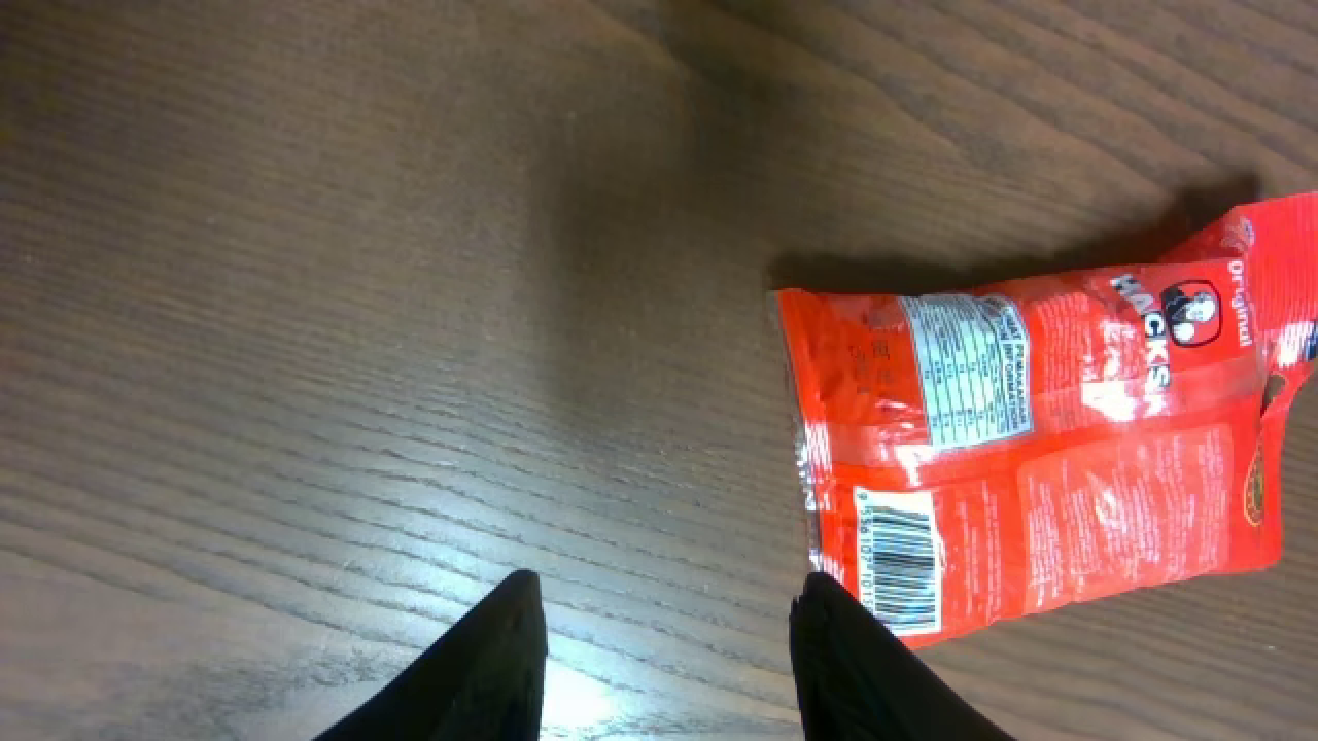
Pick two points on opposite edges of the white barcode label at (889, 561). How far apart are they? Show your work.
Actual size ~ 2.2 cm
Edge pixels: (857, 562), (941, 560)
Size in the image = sqrt((941 - 857)**2 + (562 - 560)**2) = 84 px
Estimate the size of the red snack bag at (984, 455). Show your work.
Actual size ~ 12.9 cm
Edge pixels: (804, 472), (1259, 430)
Size in the image = sqrt((1259 - 804)**2 + (472 - 430)**2) = 457 px
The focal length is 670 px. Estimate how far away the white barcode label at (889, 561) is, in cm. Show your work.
Depth = focal length * actual size / size in the image = 670 * 2.2 / 84 = 17.5 cm
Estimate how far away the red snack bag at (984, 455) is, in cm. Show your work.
Depth = focal length * actual size / size in the image = 670 * 12.9 / 457 = 18.9 cm
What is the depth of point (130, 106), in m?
0.17
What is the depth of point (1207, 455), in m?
0.18
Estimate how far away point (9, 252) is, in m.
0.17
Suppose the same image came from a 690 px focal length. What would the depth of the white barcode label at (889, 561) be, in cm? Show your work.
Depth = focal length * actual size / size in the image = 690 * 2.2 / 84 = 18.1 cm
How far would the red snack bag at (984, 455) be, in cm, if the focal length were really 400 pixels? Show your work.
Depth = focal length * actual size / size in the image = 400 * 12.9 / 457 = 11.3 cm
